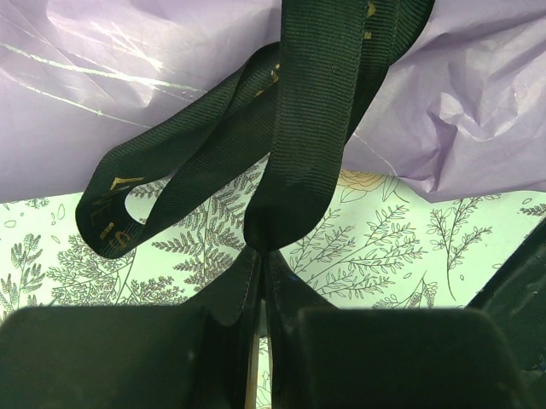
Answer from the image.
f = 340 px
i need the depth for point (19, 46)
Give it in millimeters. Close to 87 millimeters.
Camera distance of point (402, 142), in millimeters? Approximately 151 millimeters.
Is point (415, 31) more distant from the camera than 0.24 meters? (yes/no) no
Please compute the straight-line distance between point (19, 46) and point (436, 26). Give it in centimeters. About 12.2 centimeters apart.
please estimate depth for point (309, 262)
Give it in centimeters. 21.3 centimeters or so.
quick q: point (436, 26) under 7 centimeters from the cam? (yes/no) no
